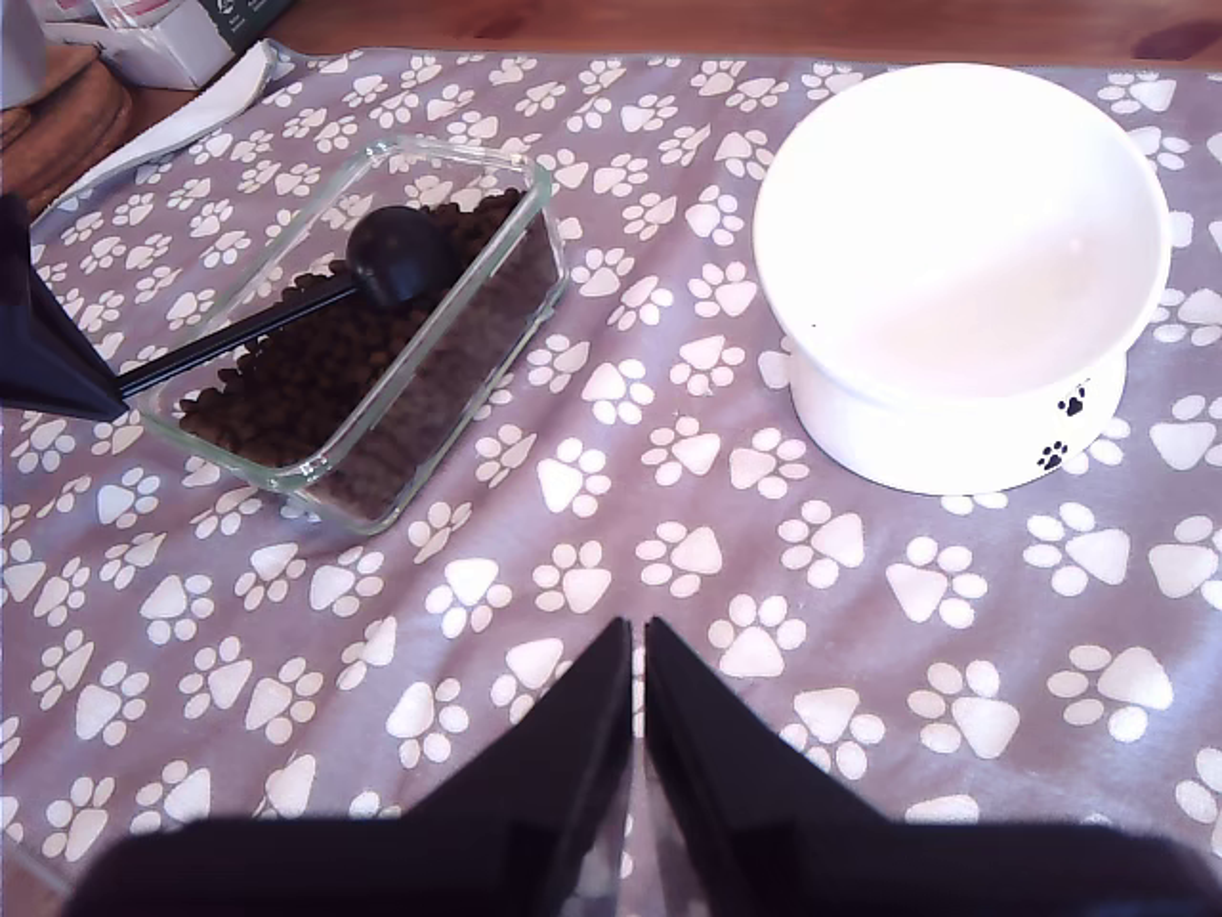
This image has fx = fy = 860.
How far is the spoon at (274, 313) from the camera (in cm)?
36.2
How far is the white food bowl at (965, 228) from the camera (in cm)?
30.2
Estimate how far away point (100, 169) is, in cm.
60.6
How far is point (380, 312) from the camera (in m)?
0.388
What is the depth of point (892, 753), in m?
0.267
